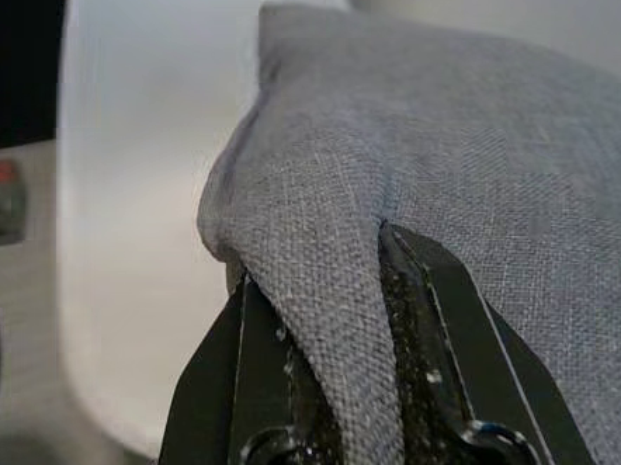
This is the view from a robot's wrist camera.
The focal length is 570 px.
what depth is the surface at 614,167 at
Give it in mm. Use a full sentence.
The distance between the lens and the surface at 614,167 is 138 mm.
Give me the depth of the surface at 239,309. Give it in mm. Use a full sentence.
The image puts the surface at 239,309 at a depth of 76 mm.
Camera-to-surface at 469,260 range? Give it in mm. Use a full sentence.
The distance from the camera to the surface at 469,260 is 111 mm.
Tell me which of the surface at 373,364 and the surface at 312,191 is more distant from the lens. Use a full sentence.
Out of the surface at 373,364 and the surface at 312,191, the one further from the camera is the surface at 312,191.
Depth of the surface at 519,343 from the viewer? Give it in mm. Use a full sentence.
The surface at 519,343 sits 70 mm from the camera.
